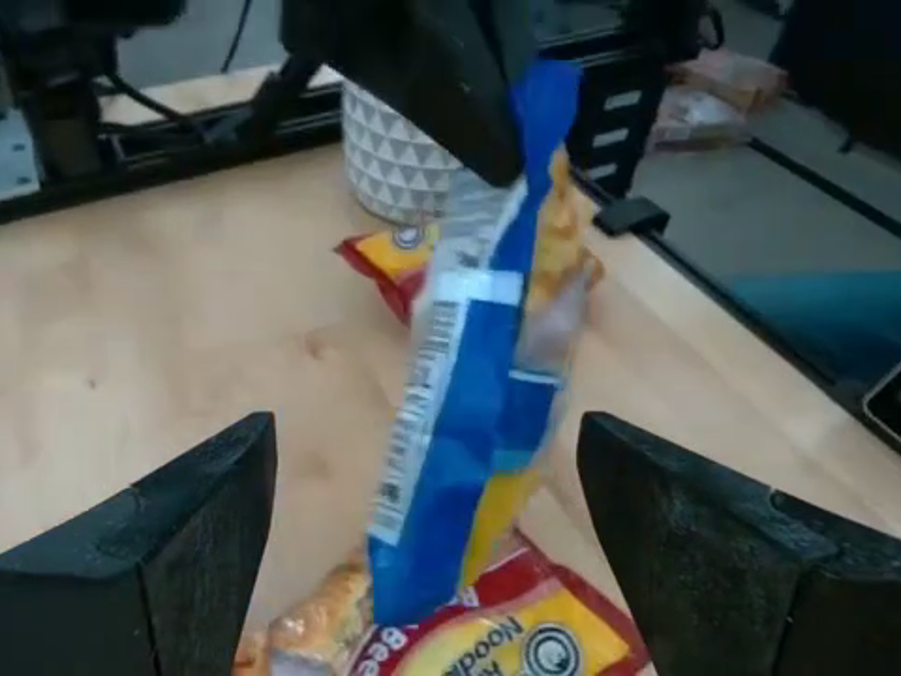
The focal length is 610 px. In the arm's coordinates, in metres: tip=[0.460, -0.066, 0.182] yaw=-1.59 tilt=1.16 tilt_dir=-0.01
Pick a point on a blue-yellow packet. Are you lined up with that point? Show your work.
Blue-yellow packet: at (479, 410)
Going straight down, the gripper lands at: (425, 558)
Error right in the image ≈ 0.013 m
Error up in the image ≈ 0.022 m
Image right, in the arm's axes = (cos(yaw), sin(yaw)) = (cos(-1.59), sin(-1.59)) = (-0.019, -1.000)
Image up, in the arm's axes = (-sin(yaw), cos(yaw)) = (1.000, -0.019)
Move = error right × image right + error up × image up = 0.013 × (-0.019, -1.000) + 0.022 × (1.000, -0.019) = (0.022, -0.013) m
Target = tip + move = (0.460, -0.066) + (0.022, -0.013) = (0.482, -0.079) m
Length of the move = √(0.022² + (-0.013)²) = 0.026 m
Lined up (within 0.02 m)? 0.026 ≥ 0.02, so no
